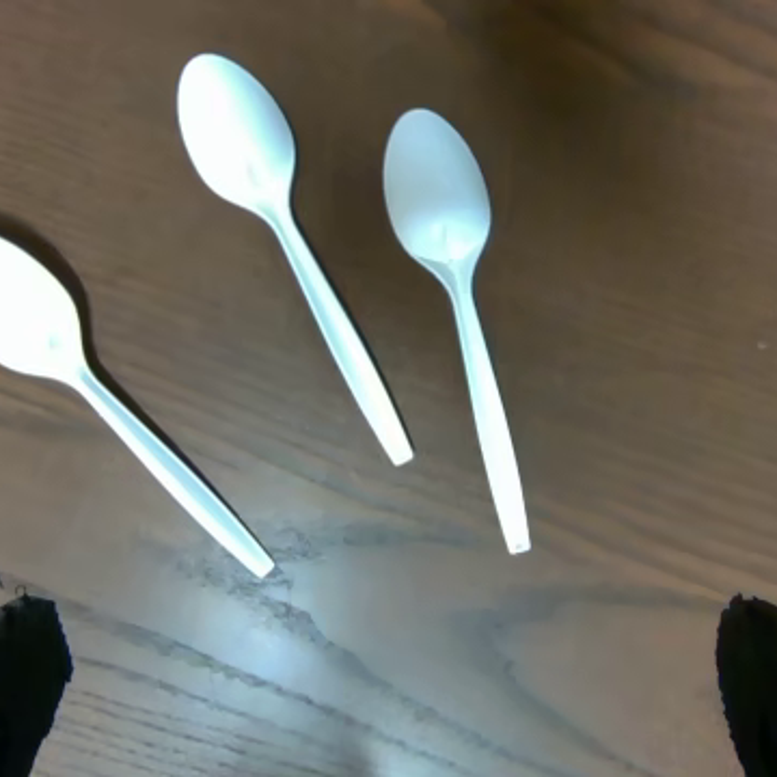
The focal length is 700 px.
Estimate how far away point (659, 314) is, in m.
0.263
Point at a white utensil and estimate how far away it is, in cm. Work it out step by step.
Pixel: (236, 132)
Opposite edges: (196, 56), (400, 463)
Size in the image = √((400 - 196)² + (463 - 56)²) = 455 px
True size ≈ 16.9 cm
Depth = focal length · true size / size in the image = 700 · 16.9 / 455 = 26.0 cm
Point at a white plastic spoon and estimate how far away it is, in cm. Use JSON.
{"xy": [5, 298], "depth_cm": 25.5}
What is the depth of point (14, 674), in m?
0.084
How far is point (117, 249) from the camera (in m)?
0.261
